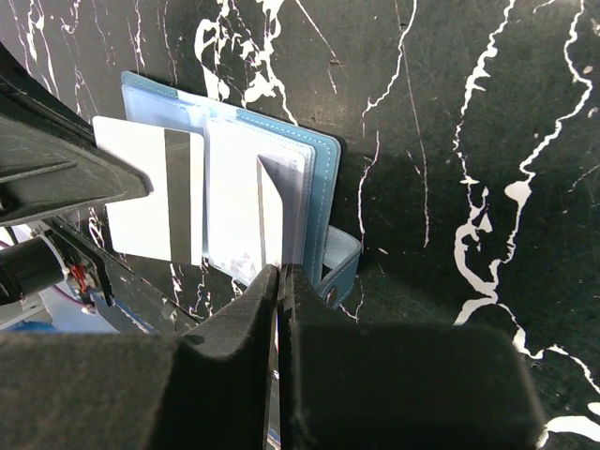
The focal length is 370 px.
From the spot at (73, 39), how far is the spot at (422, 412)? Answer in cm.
~30.8 cm
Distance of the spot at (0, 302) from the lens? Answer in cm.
~39.0 cm
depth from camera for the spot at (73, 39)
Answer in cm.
~24.7 cm
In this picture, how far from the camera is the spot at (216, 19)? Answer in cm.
~16.3 cm
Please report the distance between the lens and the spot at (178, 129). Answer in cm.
~19.7 cm
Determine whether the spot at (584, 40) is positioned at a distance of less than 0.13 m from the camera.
yes
